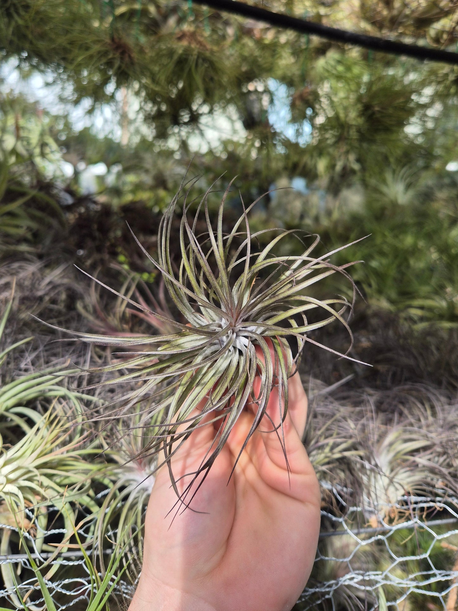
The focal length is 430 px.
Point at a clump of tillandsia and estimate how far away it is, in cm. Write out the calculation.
Position in the image: (220, 330)
Edges: (142, 452), (286, 230)
Size in pixels = √((286 − 142)² + (452 − 230)²) = 265 px
Physical size ≈ 13.5 cm
Distance from the camera = focal length × physical size / size in pixels = 430 × 13.5 / 265 = 21.9 cm
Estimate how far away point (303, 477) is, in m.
0.24
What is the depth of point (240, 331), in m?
0.21
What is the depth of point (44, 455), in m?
0.29
